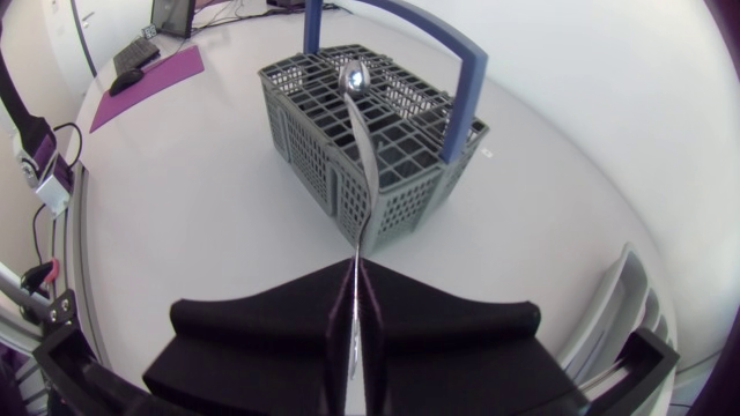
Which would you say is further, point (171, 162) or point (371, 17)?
point (371, 17)

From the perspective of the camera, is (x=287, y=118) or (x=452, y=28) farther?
(x=287, y=118)

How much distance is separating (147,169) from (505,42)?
0.775 m

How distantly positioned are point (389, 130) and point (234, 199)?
209 mm

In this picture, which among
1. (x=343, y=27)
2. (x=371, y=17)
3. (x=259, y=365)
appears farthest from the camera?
(x=371, y=17)

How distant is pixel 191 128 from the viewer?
37.3 centimetres

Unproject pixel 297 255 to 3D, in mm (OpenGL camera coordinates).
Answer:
(-65, -65, -267)

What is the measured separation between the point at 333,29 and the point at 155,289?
30.02 inches

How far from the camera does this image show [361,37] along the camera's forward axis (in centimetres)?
63.3

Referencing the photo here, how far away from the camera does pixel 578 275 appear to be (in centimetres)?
26.7

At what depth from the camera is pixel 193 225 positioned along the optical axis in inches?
10.75

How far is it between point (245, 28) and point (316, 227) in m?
0.775

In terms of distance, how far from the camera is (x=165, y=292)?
0.721 feet

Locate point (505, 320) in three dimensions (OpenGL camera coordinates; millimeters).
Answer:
(27, -23, -39)

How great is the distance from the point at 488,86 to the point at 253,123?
0.522m

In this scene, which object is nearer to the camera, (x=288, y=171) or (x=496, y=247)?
(x=496, y=247)

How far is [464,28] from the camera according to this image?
54.2cm

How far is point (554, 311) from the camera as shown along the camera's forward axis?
9.36 inches

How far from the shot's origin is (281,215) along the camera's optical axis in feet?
0.963

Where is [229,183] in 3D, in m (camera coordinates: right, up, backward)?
(-0.170, 0.015, -0.314)

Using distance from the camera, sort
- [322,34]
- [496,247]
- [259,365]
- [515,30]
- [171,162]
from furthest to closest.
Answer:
[322,34] > [515,30] > [171,162] > [496,247] > [259,365]

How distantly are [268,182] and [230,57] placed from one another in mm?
450

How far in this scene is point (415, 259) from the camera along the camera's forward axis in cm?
27.5
